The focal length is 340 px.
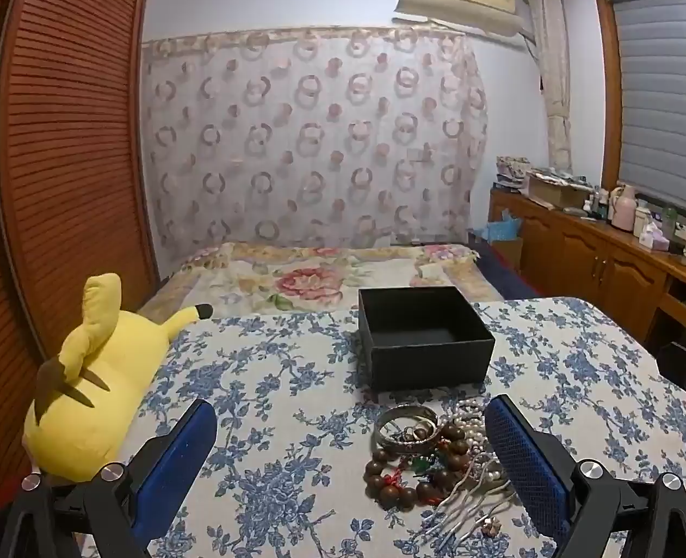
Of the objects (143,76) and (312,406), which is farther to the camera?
(143,76)

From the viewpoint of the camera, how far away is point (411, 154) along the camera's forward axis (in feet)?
6.893

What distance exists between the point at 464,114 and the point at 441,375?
221.2 cm

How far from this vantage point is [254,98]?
1.860m

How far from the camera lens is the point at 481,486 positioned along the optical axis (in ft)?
0.694

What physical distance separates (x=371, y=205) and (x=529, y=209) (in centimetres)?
104.1

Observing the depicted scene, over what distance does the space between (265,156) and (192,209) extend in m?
0.603

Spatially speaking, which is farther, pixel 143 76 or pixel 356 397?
pixel 143 76

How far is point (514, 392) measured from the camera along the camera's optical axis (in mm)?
311

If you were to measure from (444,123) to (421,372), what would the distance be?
7.019ft

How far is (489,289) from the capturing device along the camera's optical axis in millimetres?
1197

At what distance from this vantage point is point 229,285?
3.911 feet

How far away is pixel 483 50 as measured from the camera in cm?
184.7

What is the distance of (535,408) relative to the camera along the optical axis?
0.285 metres

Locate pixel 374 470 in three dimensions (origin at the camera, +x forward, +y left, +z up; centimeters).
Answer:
(22.9, -2.4, -14.7)

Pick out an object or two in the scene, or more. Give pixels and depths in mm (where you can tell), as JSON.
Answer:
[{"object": "brown wooden bead bracelet", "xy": [407, 472]}, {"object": "floral cover", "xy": [320, 276], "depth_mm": 1309}, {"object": "floral tablecloth", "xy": [271, 480], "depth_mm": 228}, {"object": "yellow plush toy", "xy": [97, 388], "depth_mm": 436}, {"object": "wooden wardrobe", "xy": [26, 181]}]

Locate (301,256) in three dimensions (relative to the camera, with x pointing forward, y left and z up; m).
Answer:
(1.500, 0.188, 0.101)

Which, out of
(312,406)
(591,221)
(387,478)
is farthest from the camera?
(591,221)
